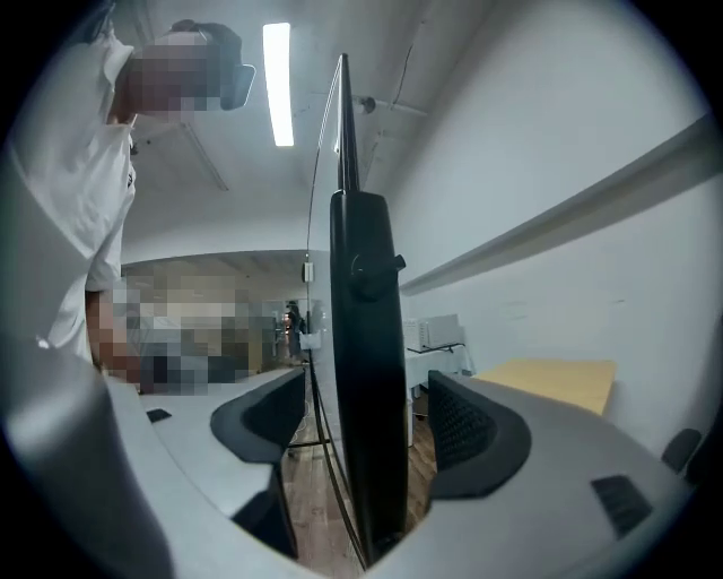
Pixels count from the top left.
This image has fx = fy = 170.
Query: Distance from camera: which is greater, point [336, 199] or point [250, 199]?
Result: point [250, 199]
Query: How far does point [434, 147] sit from point [456, 296] (feet)?
Result: 5.3
Query: Which is nearest the camera out of point [469, 245] and point [382, 303]?
Result: point [382, 303]
Query: Find the depth of point [465, 190]. Measure in feet.
Result: 3.9
Query: What's the distance from my viewpoint to point [434, 147] (feet)?
Result: 4.8
Query: From this vantage point, how far off is point [456, 296] (feet)?
Result: 5.0
Query: From point [250, 199], how far is point [336, 199] (feet)?
Result: 12.0
